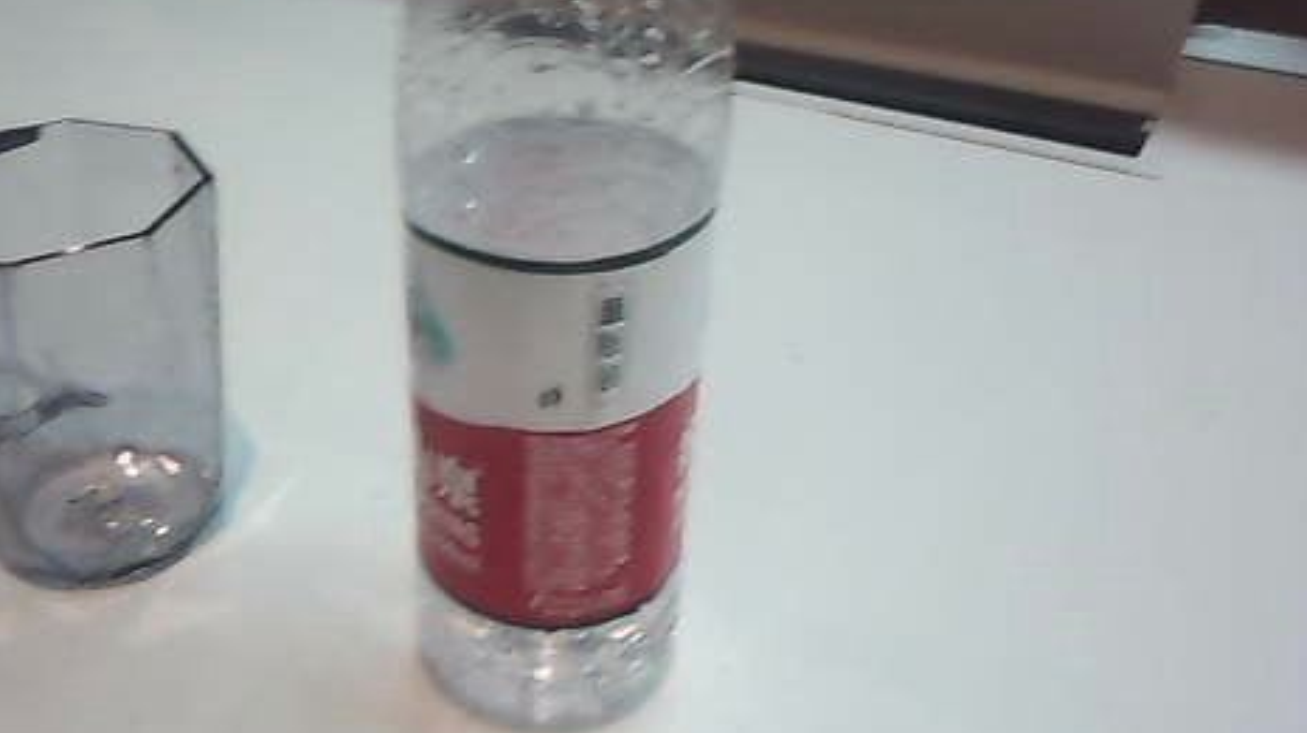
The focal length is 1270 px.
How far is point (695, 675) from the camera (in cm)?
31.0
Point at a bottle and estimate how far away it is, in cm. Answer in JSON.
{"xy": [569, 49], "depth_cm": 21.0}
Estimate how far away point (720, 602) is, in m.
0.33
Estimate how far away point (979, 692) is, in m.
0.30
